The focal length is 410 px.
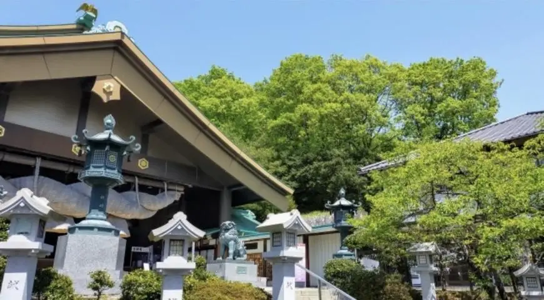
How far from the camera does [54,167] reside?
11633mm

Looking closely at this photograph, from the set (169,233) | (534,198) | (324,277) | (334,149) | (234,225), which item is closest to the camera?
(169,233)

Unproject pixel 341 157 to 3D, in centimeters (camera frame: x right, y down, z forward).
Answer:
(443, 50, 2583)

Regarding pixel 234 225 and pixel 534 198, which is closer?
pixel 534 198

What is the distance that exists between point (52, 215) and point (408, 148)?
8.81 metres

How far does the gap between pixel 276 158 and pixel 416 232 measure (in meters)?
18.2

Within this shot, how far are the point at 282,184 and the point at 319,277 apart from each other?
178 inches

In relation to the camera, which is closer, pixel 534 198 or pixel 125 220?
pixel 534 198

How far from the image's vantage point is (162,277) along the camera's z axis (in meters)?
7.86

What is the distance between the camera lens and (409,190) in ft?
33.0

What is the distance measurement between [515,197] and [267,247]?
40.3 feet

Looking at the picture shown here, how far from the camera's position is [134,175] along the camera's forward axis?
508 inches

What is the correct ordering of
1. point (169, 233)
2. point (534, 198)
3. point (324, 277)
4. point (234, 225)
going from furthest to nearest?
point (324, 277) > point (234, 225) > point (534, 198) > point (169, 233)

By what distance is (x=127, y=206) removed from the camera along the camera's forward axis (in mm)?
12617

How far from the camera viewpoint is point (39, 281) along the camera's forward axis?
7109 millimetres

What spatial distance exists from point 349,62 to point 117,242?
2458cm

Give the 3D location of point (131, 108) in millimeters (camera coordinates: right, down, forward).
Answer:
(-4479, -1327, 12969)

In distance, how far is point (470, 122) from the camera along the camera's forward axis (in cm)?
2847

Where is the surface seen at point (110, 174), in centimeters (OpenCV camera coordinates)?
(-374, 56, 945)

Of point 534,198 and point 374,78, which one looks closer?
point 534,198

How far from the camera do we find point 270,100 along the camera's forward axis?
32781mm

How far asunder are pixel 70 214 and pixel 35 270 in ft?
16.3

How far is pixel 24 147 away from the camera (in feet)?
34.9
